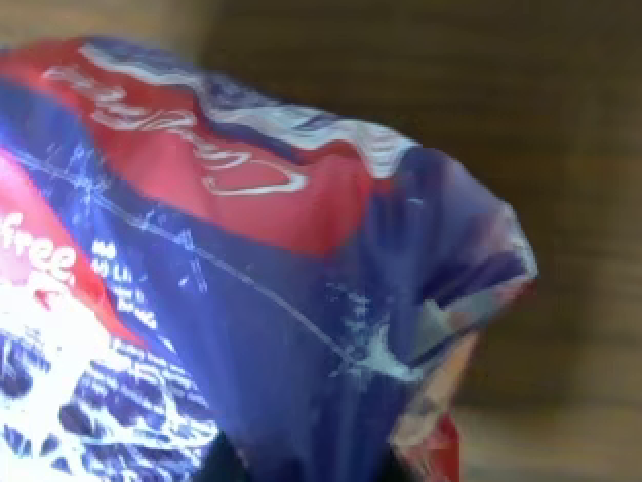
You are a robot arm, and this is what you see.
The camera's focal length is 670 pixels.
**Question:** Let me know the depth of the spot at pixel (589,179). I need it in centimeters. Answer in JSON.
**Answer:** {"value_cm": 18.7}

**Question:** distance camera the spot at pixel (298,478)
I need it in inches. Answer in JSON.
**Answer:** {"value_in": 2.6}

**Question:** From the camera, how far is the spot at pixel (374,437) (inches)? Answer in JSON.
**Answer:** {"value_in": 2.8}

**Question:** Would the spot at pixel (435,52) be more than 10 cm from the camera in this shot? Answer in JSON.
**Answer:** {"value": true}

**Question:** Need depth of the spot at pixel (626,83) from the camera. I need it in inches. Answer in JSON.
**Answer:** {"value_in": 7.1}

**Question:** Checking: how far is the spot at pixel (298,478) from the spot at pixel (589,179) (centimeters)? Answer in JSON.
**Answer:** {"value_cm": 14.8}

